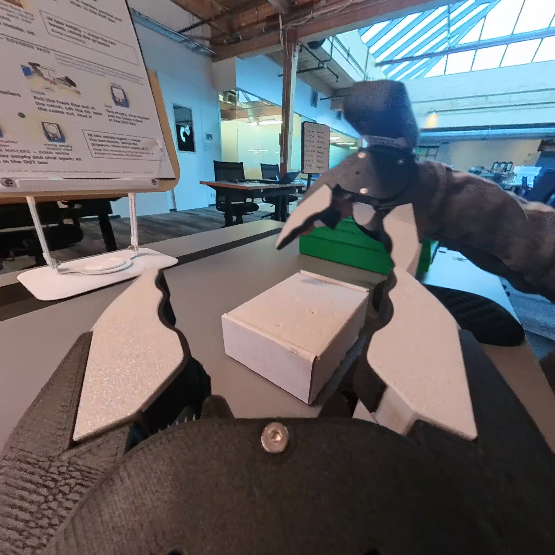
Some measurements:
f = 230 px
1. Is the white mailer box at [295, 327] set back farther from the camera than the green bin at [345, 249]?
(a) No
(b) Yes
(a) No
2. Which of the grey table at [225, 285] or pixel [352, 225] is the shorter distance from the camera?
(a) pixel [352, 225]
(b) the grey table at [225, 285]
(b) the grey table at [225, 285]
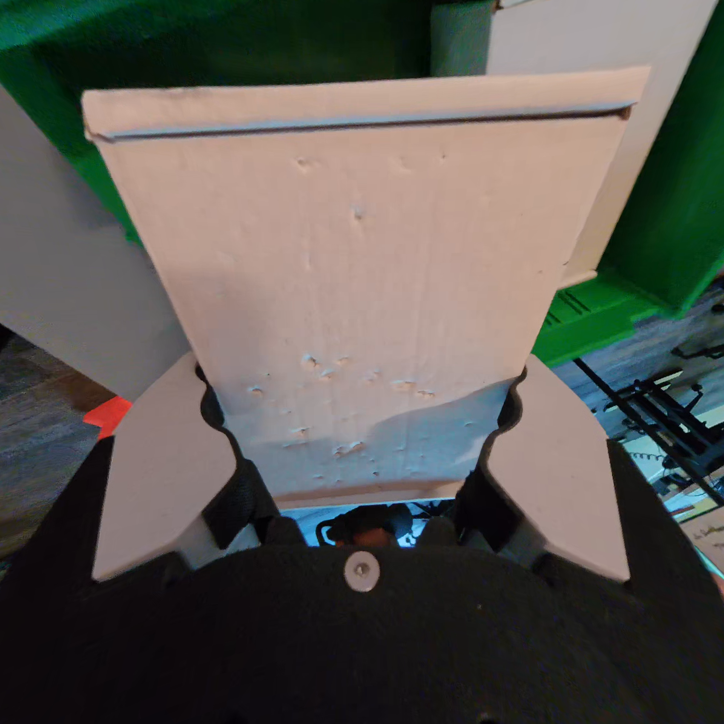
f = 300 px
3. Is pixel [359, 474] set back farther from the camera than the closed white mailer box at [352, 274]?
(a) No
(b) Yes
(b) Yes
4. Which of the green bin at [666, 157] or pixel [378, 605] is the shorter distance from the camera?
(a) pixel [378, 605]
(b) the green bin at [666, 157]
(a) pixel [378, 605]
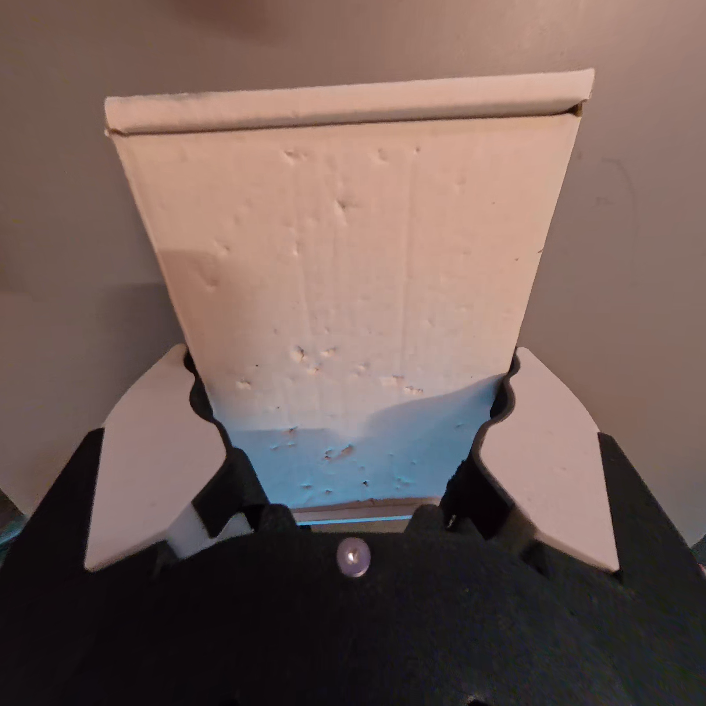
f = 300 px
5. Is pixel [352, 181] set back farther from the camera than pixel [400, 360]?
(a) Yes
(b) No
(b) No
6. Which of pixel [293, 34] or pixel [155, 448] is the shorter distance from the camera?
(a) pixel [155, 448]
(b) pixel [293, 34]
(a) pixel [155, 448]
